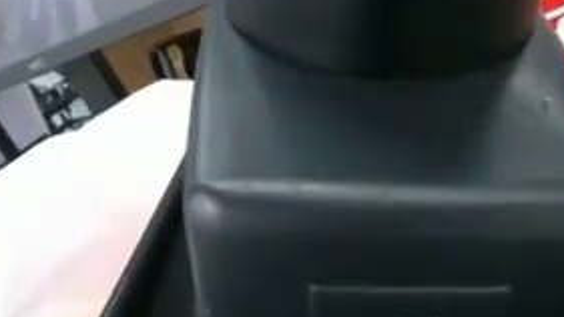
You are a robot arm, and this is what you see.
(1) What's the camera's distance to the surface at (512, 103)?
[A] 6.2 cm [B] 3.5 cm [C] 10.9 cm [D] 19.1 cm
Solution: [A]
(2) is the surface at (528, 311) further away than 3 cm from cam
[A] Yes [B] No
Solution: [A]
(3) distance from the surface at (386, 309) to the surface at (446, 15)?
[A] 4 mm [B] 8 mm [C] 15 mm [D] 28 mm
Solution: [D]
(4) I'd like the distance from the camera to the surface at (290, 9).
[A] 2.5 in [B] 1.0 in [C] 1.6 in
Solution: [A]
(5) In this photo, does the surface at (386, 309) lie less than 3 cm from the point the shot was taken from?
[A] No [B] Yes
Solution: [A]
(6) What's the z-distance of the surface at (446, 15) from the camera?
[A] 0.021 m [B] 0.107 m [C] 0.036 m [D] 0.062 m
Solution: [D]
